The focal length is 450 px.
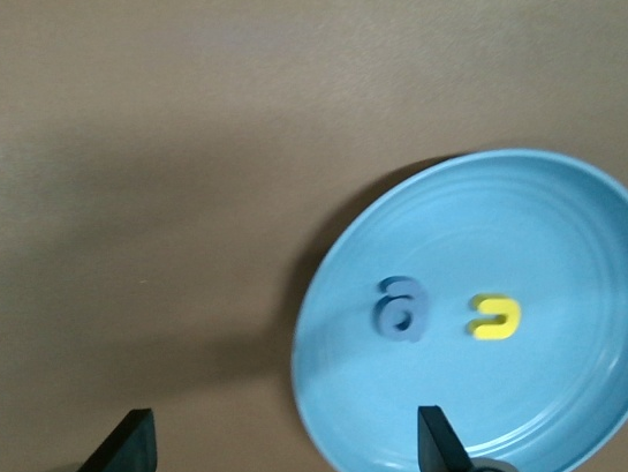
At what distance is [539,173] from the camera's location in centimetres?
21.0

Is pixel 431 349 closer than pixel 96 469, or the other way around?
pixel 96 469

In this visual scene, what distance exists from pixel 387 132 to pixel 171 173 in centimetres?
10.3

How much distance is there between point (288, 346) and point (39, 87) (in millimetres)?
165

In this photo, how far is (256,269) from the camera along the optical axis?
8.70 inches

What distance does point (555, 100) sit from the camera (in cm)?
21.6

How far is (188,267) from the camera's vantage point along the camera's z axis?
8.55 inches

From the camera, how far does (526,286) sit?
235mm

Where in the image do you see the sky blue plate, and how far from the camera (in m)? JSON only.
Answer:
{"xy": [591, 239], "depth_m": 0.229}

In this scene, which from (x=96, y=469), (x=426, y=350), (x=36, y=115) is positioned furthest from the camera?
(x=426, y=350)

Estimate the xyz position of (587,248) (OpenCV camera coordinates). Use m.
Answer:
(0.143, 0.007, 0.231)

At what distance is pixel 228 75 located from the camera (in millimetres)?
199

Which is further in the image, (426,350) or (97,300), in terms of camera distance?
(426,350)

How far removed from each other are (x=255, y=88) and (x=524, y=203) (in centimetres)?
14.2

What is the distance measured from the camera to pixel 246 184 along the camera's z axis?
0.21m

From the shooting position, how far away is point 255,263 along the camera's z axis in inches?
8.67

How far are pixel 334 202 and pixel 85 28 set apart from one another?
0.13 metres

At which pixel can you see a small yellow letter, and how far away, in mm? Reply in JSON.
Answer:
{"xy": [494, 317], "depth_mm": 235}

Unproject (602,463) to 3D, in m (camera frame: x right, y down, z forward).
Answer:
(0.184, 0.145, 0.276)
